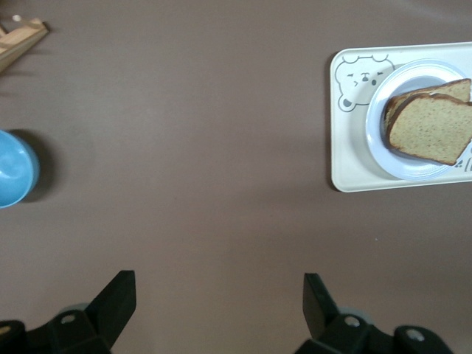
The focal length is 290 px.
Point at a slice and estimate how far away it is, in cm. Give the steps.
Location: (430, 127)
Endpoints: (423, 158), (439, 94)
Size in pixels = √((439 - 423)² + (158 - 94)²) = 66 px
Real size ≈ 11.5 cm
Distance = focal length × real size / size in pixels = 290 × 11.5 / 66 = 50.5 cm
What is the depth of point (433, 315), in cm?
62.9
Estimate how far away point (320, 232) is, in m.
0.582
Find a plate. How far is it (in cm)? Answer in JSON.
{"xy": [425, 73], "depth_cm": 53.4}
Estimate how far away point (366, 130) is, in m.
0.539
